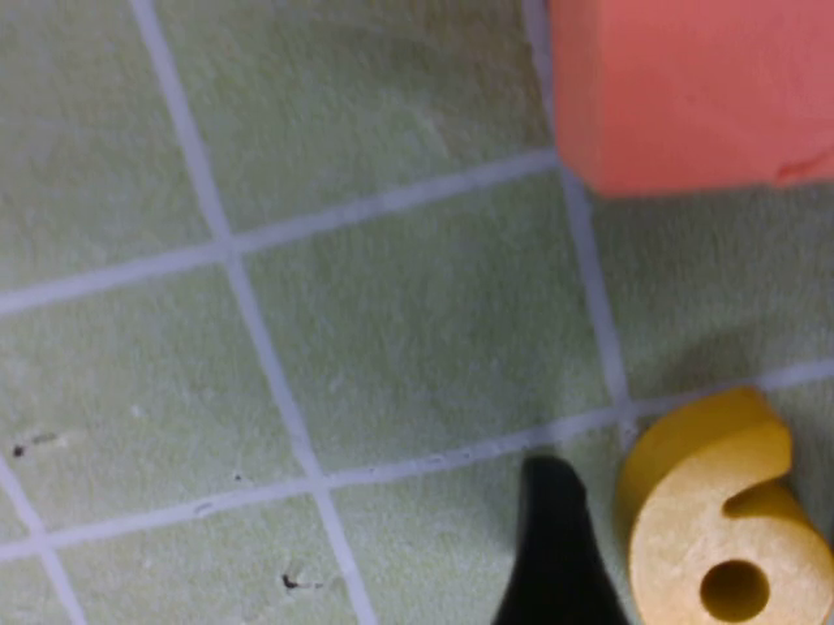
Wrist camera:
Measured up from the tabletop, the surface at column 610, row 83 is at four centimetres.
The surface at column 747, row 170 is four centimetres above the tabletop.
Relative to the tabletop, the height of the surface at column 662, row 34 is four centimetres.
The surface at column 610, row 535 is zero centimetres above the tabletop.
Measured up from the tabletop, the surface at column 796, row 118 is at four centimetres.
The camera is eleven centimetres above the tabletop.
